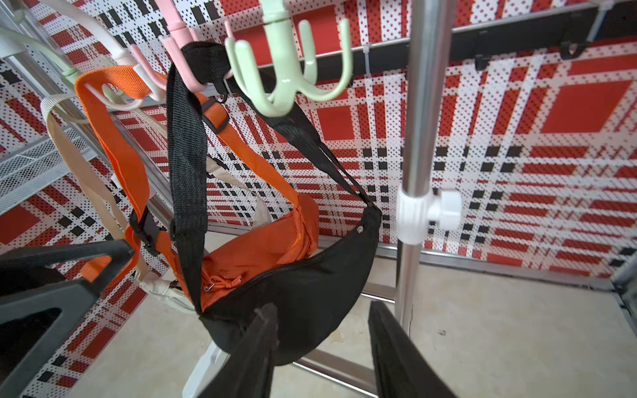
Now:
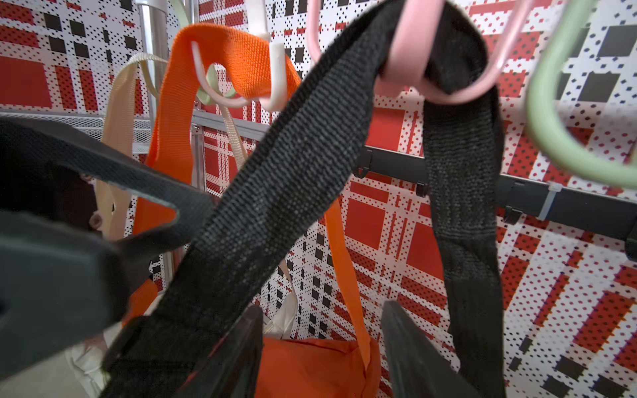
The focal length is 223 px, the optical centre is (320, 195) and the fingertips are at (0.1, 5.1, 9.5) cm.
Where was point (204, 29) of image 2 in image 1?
[89, 75]
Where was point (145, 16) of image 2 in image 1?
[14, 61]
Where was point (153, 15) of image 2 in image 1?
[19, 57]
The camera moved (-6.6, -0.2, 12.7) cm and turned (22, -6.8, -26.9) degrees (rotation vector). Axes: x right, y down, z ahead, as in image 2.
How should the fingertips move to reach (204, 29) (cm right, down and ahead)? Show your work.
Same point in image 1: (89, 75)
Lens distortion: small
Corrected for the turn = (89, 75) rotated by (-22, 6.8, 26.9) degrees = (210, 112)
Disparity in y = 112 - 29 = 83 px
Pixels from centre = 112 - 195 = -83 px
Depth = (focal length * move down - pixels from centre * move ahead) / disparity = (223 * (-0.2) - (-83) * 12.7) / 83 = (-44.6 - (-1054.1)) / 83 = 1009.5 / 83 = 12.2 cm
Right of the camera ≈ -6.4 cm
Down from the camera ≈ -8.5 cm
Offset = (right, down, depth) - fingertips = (-6.4, -8.5, 12.2) - (0.1, 5.1, 9.5) = (-6.5, -13.6, 2.7) cm
Would closing now pinch that exact spot? no
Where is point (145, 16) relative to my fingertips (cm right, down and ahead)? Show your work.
Same point in image 1: (14, 61)
Lens distortion: small
Corrected for the turn = (14, 61) rotated by (-22, 6.8, 26.9) degrees = (174, 86)
Disparity in y = 86 - 16 = 70 px
Pixels from centre = 86 - 195 = -109 px
Depth = (focal length * move down - pixels from centre * move ahead) / disparity = (223 * (-0.2) - (-109) * 12.7) / 70 = (-44.6 - (-1384.3)) / 70 = 1339.7 / 70 = 19.1 cm
Right of the camera ≈ -15.1 cm
Down from the camera ≈ -14.3 cm
Offset = (right, down, depth) - fingertips = (-15.1, -14.3, 19.1) - (0.1, 5.1, 9.5) = (-15.2, -19.4, 9.6) cm
Would closing now pinch that exact spot? no
